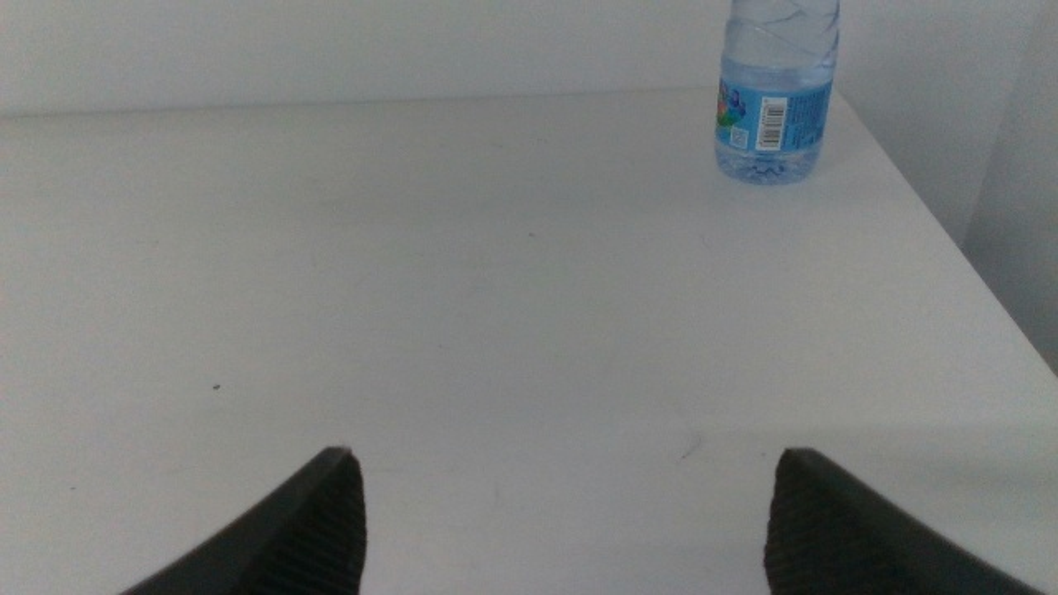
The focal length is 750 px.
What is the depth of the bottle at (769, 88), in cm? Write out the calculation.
Actual size: about 6.4 cm
Endpoints: (721, 84), (829, 95)
Size in pixels = sqrt((829 - 721)^2 + (95 - 84)^2) = 109 px
Depth = focal length * actual size / size in pixels = 750 * 6.4 / 109 = 44.0 cm
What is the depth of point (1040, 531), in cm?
26.0
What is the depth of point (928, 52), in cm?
59.0
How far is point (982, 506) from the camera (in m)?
0.27
